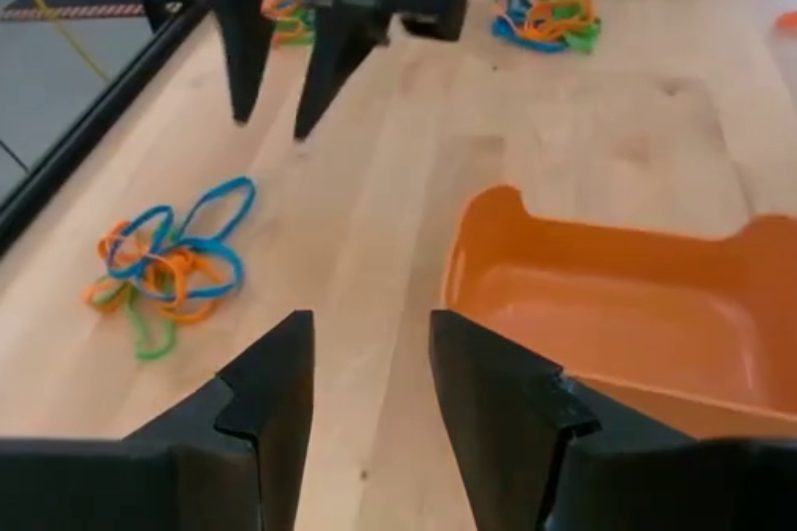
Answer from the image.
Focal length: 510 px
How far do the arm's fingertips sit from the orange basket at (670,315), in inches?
About 8.8 inches.

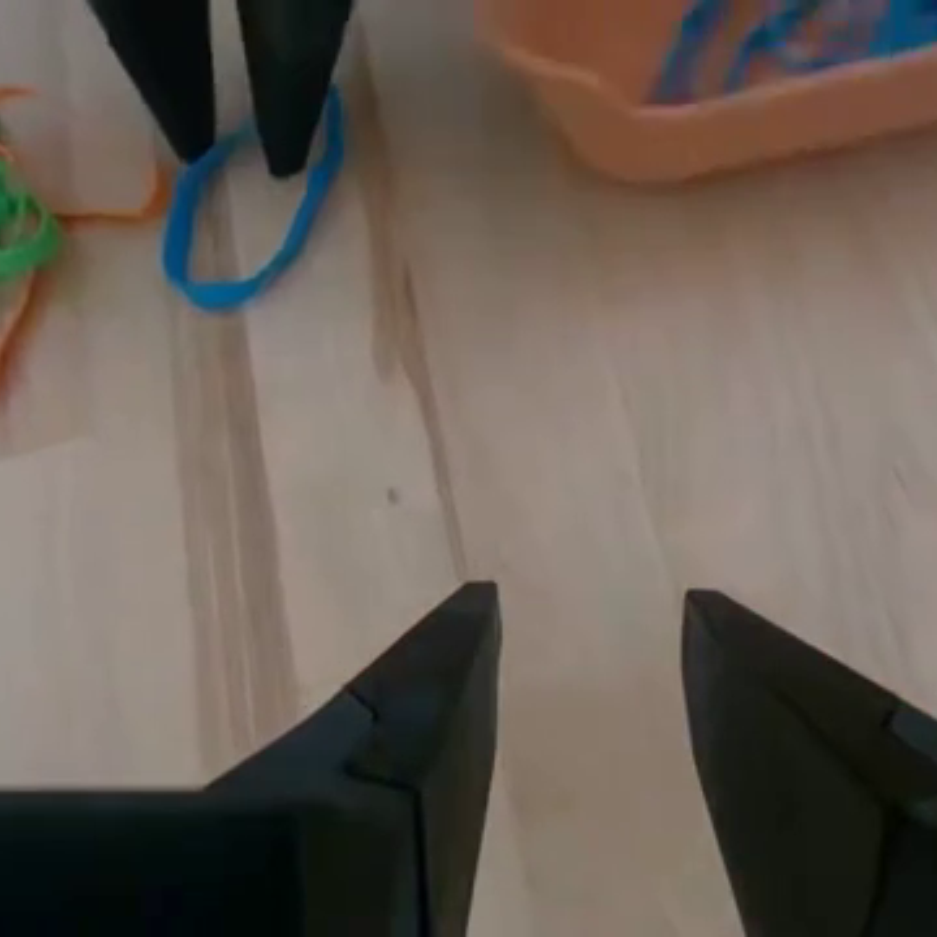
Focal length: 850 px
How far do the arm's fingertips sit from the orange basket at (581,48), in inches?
About 7.1 inches.

